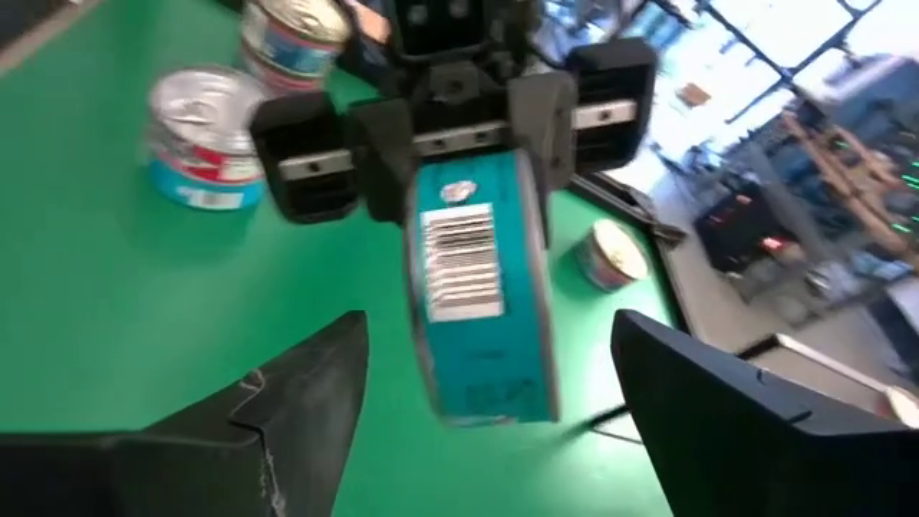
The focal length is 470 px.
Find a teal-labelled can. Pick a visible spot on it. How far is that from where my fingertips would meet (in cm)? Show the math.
Where the fingertips would meet: pixel (501, 335), depth: about 10.9 cm
Teal-labelled can: pixel (474, 229), depth: about 11.4 cm
Forward = object depth - fingertip depth = 11.4 - 10.9 = 0.5 cm
Right of the fingertips: about -0.6 cm
Down from the fingertips: about -2.5 cm
Distance = sqrt(forward^2 + right^2 + down^2) = sqrt(0.5^2 + (-0.6)^2 + (-2.5)^2) = 2.6 cm
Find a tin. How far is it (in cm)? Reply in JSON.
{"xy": [206, 98], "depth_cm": 30.8}
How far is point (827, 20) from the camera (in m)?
3.533
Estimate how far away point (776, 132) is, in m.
3.496
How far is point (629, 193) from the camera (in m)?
0.747
